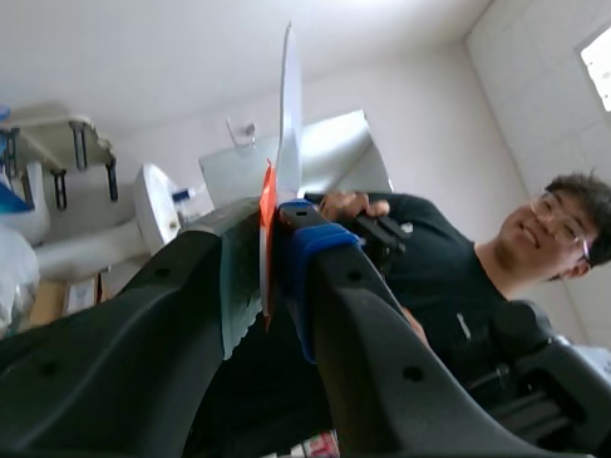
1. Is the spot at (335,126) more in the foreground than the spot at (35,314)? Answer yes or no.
no
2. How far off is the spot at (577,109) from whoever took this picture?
2.03 meters
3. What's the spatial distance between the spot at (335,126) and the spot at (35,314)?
1.67 meters
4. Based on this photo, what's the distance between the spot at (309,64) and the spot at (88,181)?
1.25 meters
